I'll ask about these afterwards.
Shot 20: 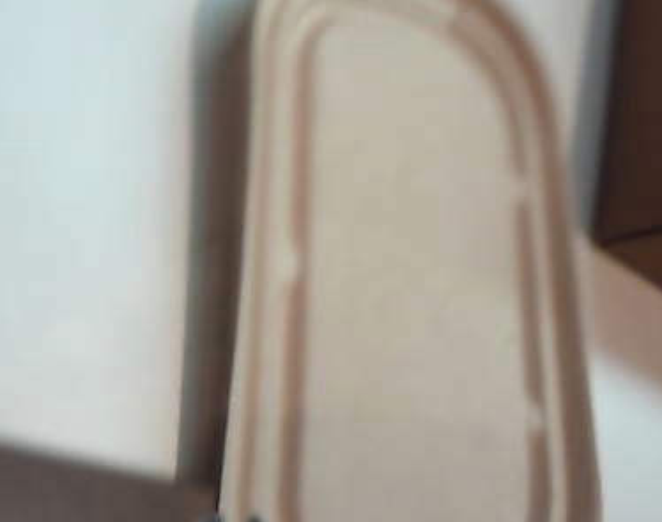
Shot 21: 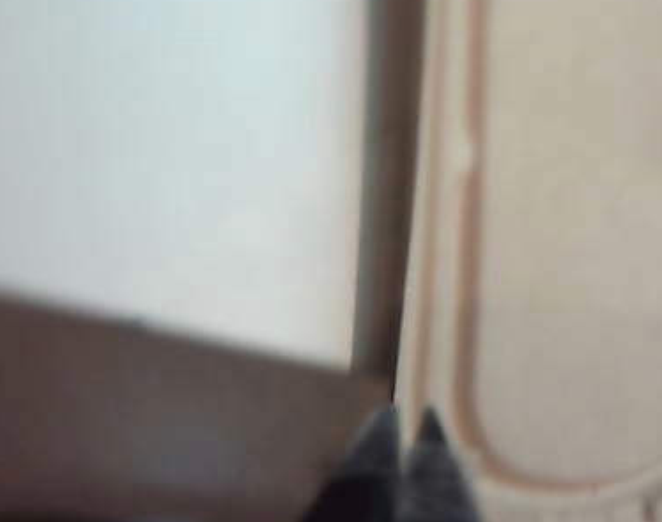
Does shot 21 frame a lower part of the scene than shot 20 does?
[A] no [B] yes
[B]
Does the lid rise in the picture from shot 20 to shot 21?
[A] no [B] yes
[B]
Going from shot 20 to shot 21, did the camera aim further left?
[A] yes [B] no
[A]
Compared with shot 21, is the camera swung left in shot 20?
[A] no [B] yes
[A]
